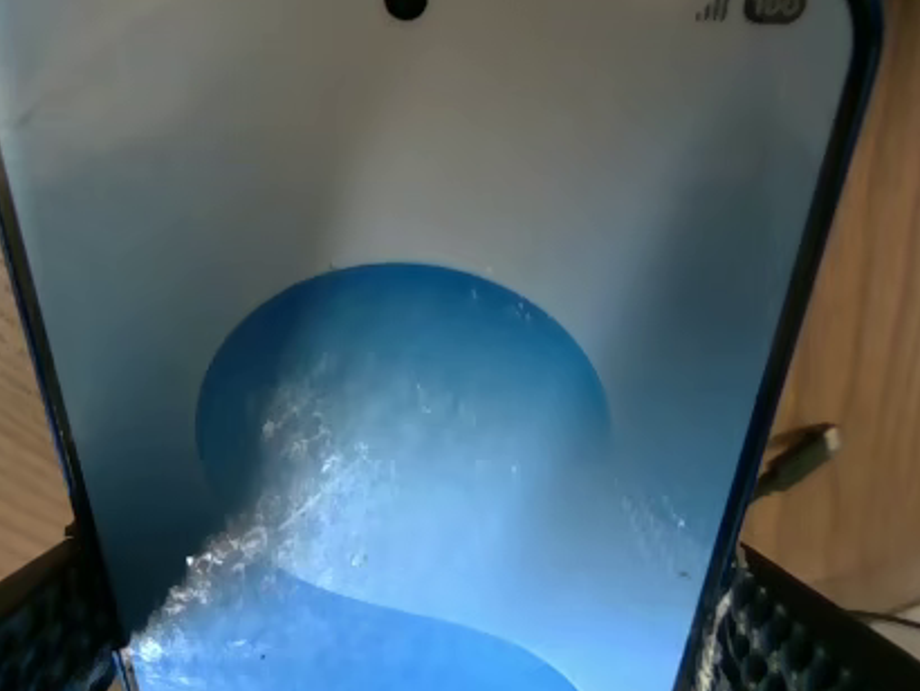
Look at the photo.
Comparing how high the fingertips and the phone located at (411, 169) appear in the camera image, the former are lower.
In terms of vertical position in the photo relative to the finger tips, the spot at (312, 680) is further down.
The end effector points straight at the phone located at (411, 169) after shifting 0.1 centimetres right and 5.6 centimetres up.
